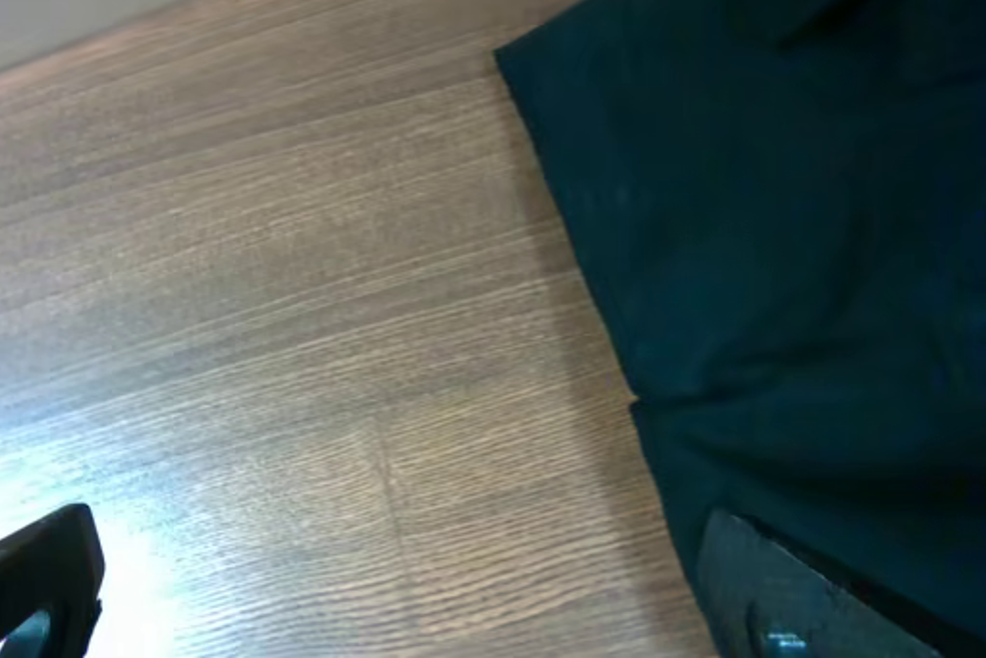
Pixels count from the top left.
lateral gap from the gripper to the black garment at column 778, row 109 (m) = 0.144 to the right
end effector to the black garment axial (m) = 0.188
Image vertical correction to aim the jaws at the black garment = up
